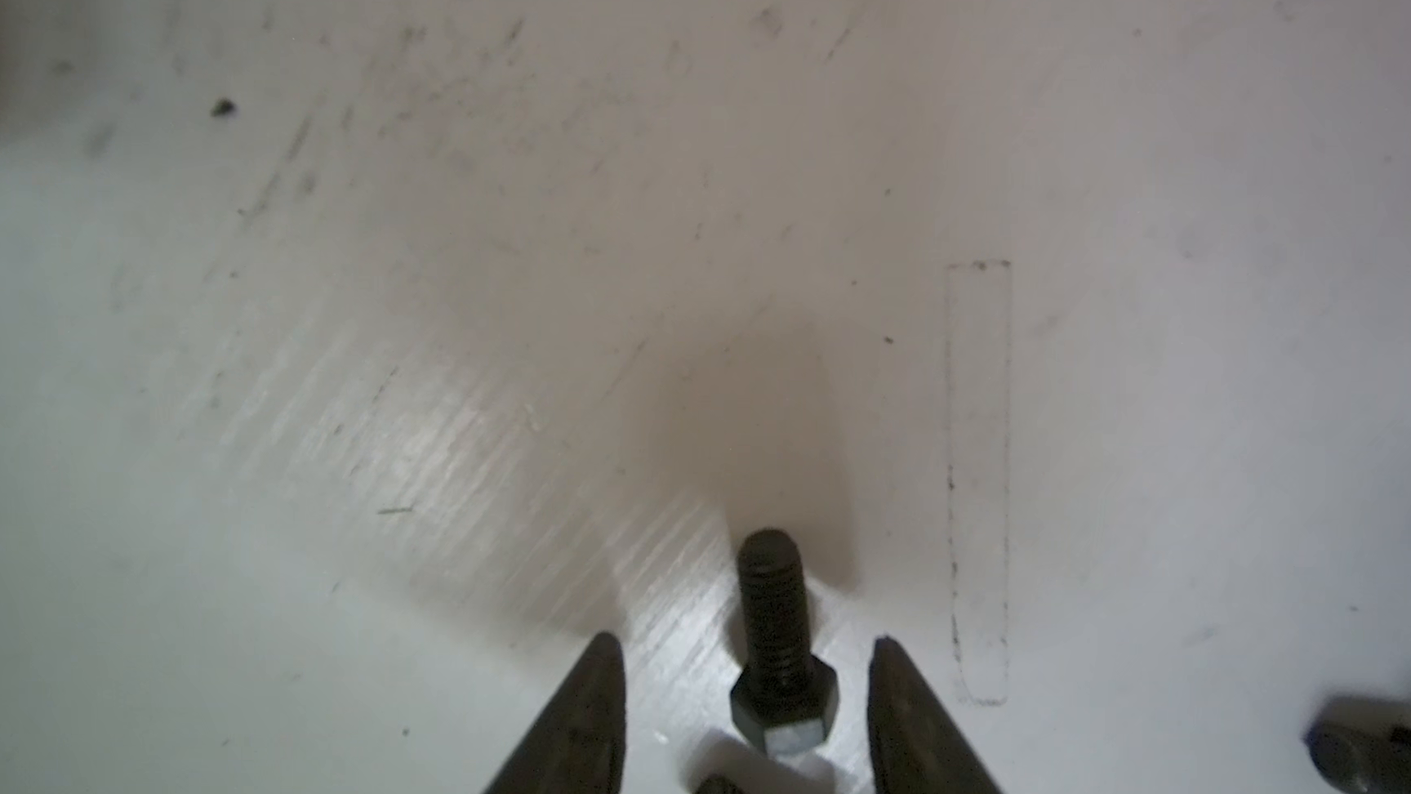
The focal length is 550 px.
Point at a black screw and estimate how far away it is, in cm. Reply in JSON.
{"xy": [777, 635], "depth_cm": 9.6}
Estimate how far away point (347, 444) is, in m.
0.087
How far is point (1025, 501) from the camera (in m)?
0.107
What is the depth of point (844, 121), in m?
0.086
